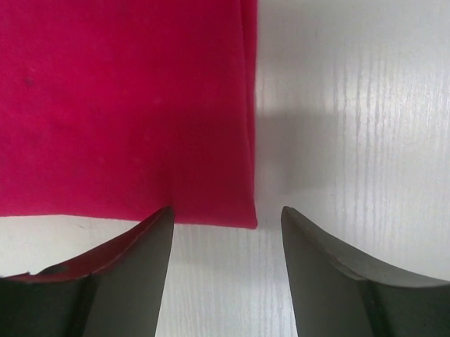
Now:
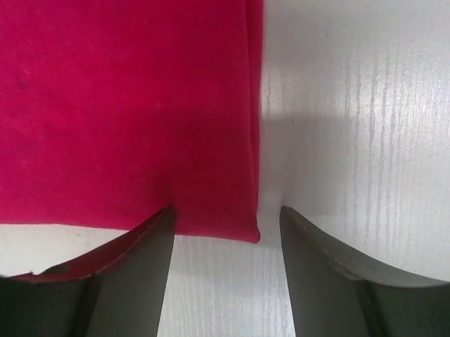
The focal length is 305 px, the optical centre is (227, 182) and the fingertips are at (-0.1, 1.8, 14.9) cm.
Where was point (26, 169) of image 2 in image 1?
[32, 163]
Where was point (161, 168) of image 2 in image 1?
[163, 160]
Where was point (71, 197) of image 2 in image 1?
[76, 190]
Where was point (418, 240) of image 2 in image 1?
[402, 223]
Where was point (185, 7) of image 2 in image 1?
[184, 9]
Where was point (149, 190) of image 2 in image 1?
[151, 181]
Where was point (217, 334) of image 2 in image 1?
[216, 318]
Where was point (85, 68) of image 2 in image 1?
[89, 66]
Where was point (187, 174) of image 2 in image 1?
[188, 165]
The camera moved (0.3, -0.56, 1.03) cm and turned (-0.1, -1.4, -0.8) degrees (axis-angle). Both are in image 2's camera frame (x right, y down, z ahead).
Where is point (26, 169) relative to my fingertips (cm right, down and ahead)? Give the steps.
In image 1: (32, 163)
Lens distortion: small
With the camera's turn undone = (32, 163) rotated by (0.1, 1.4, 0.8) degrees = (43, 160)
Disparity in x = 43 − 26 = 17 px
Pixels from centre = 43 − 227 = -184 px
Depth = (focal length × move right − pixels from centre × move ahead) ÷ disparity = (305 × 0.3 − (-184) × 1.03) ÷ 17 = (91.5 − (-189.52)) ÷ 17 = 281.02 ÷ 17 = 16.5 cm
Right of the camera ≈ -11.0 cm
Down from the camera ≈ -0.7 cm
Offset = (right, down, depth) − fingertips = (-11.0, -0.7, 16.5) − (-0.1, 1.8, 14.9) = (-10.9, -2.5, 1.6) cm
Between the fingers? no
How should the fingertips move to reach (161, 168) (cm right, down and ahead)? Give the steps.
In image 1: (163, 160)
Lens distortion: small
With the camera's turn undone = (163, 160) rotated by (0.1, 1.4, 0.8) degrees = (171, 159)
Disparity in x = 171 − 161 = 10 px
Pixels from centre = 171 − 227 = -56 px
Depth = (focal length × move right − pixels from centre × move ahead) ÷ disparity = (305 × 0.3 − (-56) × 1.03) ÷ 10 = (91.5 − (-57.68)) ÷ 10 = 149.18 ÷ 10 = 14.9 cm
Right of the camera = (x − centre x) × depth ÷ focal length = (161 − 227) × 14.9 ÷ 305 = -3.2 cm
Down from the camera = (y − centre y) × depth ÷ focal length = (168 − 182) × 14.9 ÷ 305 = -0.7 cm
Offset = (right, down, depth) − fingertips = (-3.2, -0.7, 14.9) − (-0.1, 1.8, 14.9) = (-3.1, -2.5, 0.0) cm
Between the fingers? no
